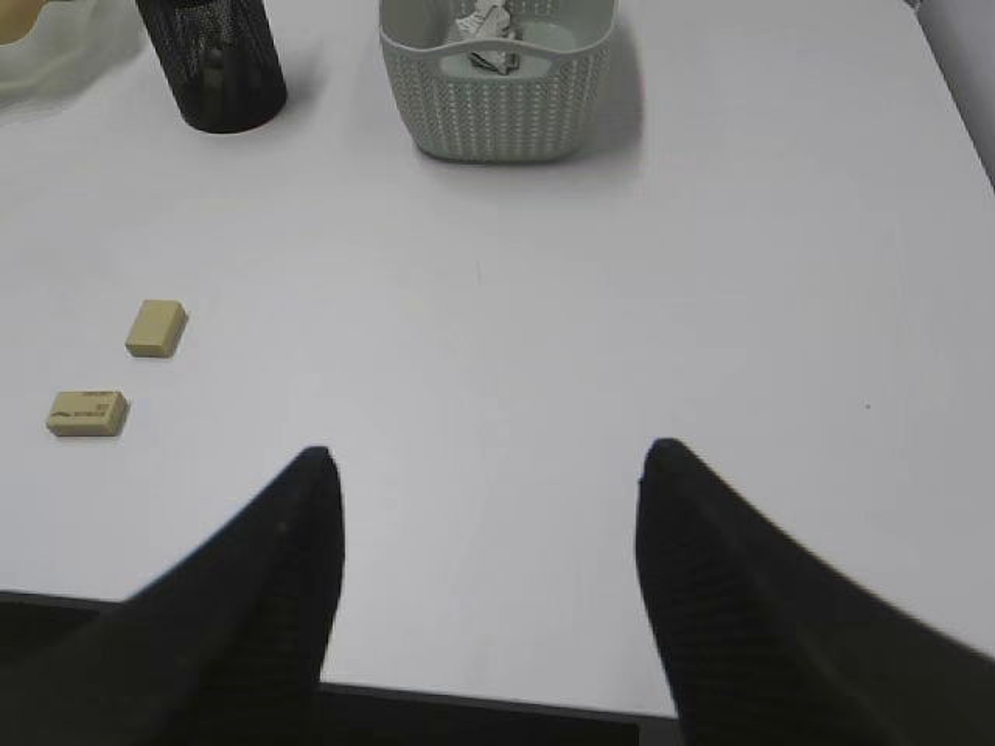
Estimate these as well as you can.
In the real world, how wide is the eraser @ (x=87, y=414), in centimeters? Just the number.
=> 2.2
